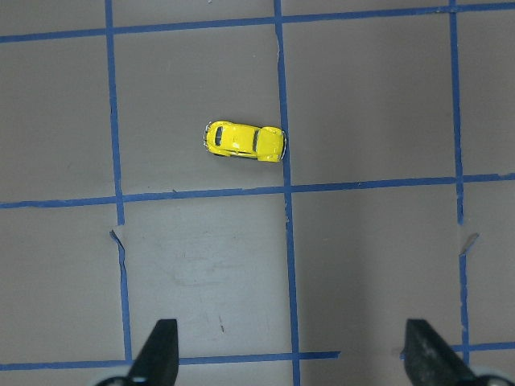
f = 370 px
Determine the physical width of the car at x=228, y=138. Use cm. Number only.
4.3
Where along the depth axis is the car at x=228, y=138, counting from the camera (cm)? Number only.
49.5
